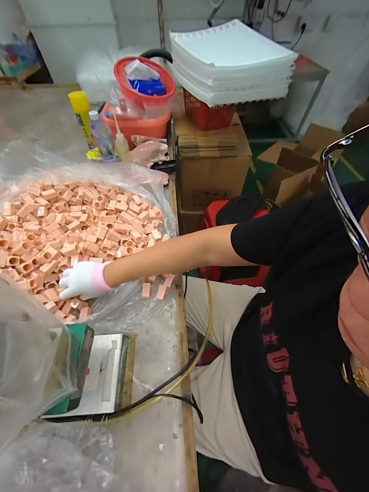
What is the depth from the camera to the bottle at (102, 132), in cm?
75.2
